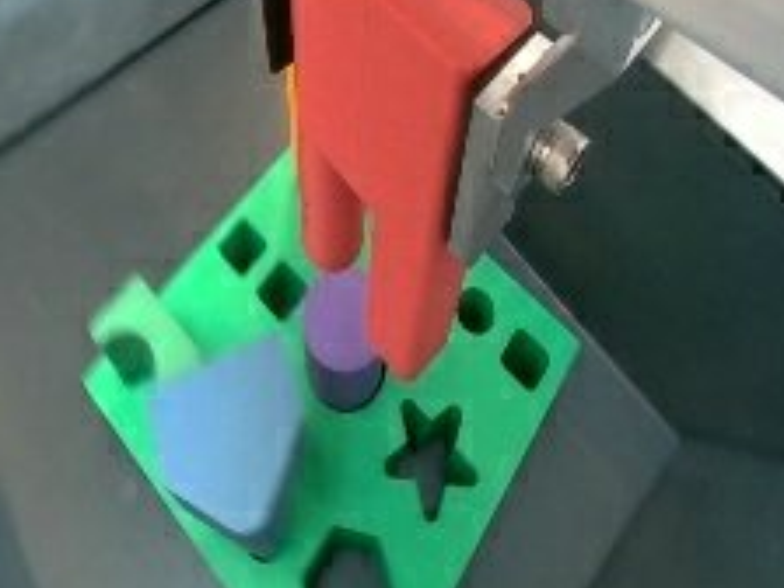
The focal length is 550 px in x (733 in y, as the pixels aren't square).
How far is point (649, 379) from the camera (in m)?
0.393
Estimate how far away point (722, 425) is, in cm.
36.1
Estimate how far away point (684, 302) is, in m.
0.358
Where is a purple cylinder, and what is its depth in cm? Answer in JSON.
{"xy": [344, 365], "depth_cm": 29.9}
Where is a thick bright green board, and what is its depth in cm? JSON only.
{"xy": [495, 341], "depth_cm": 36.1}
